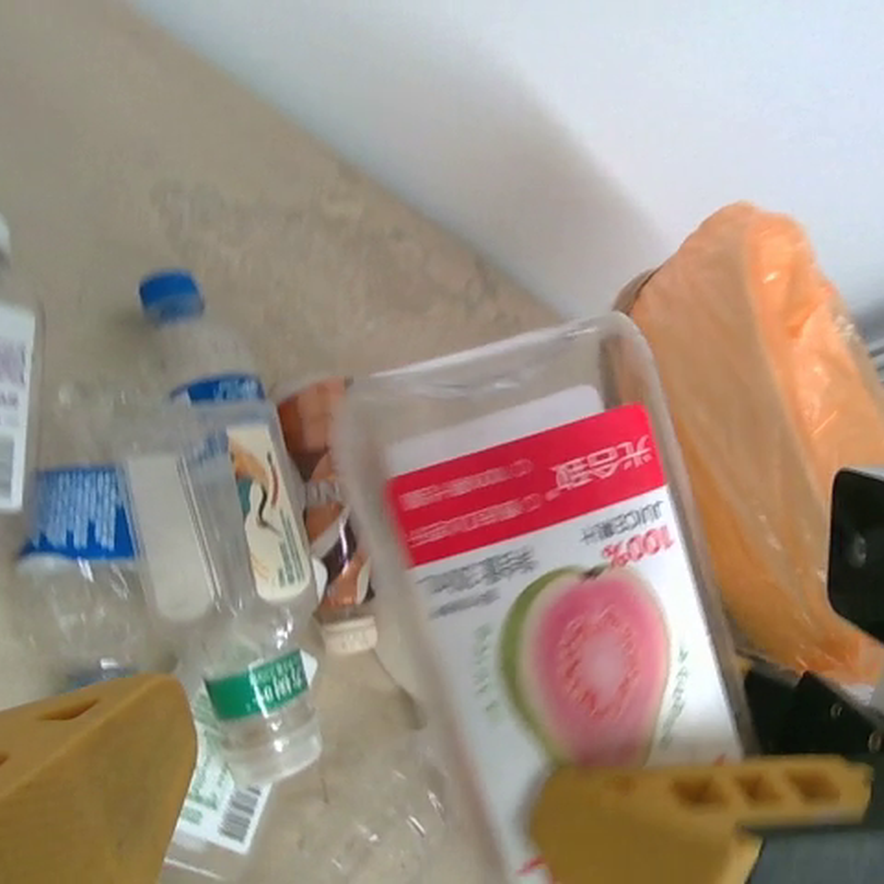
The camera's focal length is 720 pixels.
Query: the red-edged label @ (501, 492) broader than 4 centimetres
Yes or no?
Result: No
Query: What's the end-to-end length of the red-edged label @ (501, 492)? Reply in plain English.
Result: I make the red-edged label @ (501, 492) about 5.0 centimetres.
Query: Tell me how far into the scene the red-edged label @ (501, 492) sits, measured from the camera. Reply in plain English.
Result: The depth is 13.4 centimetres.
